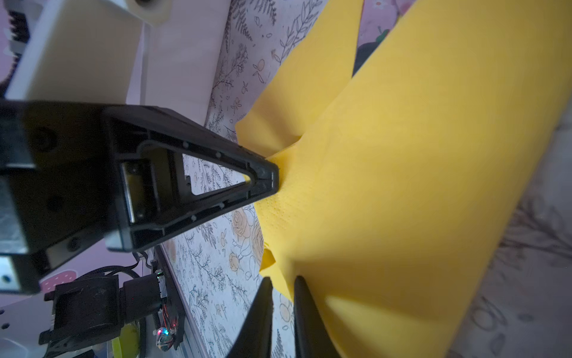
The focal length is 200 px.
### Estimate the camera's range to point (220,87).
about 204 mm

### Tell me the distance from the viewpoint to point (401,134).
about 66 mm

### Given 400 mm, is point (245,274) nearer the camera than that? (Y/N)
Y

